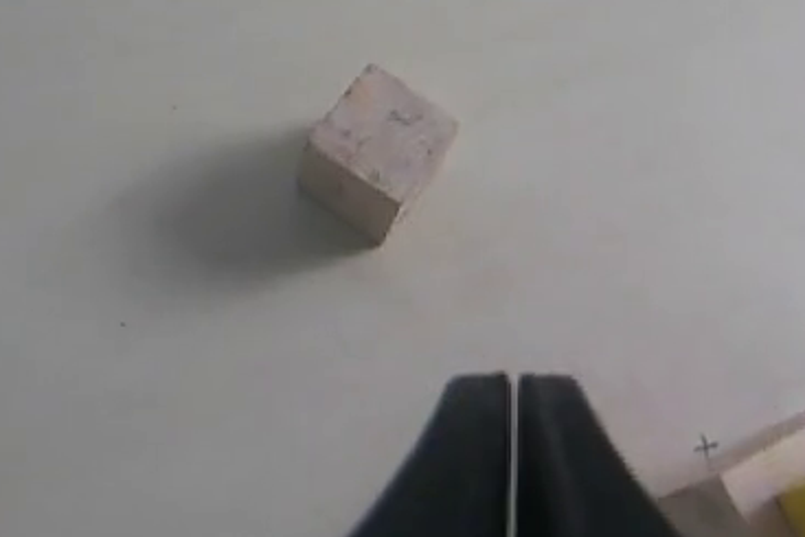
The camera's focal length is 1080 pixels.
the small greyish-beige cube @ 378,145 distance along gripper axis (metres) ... 0.238
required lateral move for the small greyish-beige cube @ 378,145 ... left
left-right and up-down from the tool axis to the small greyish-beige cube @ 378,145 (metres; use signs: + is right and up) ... -0.047, -0.047
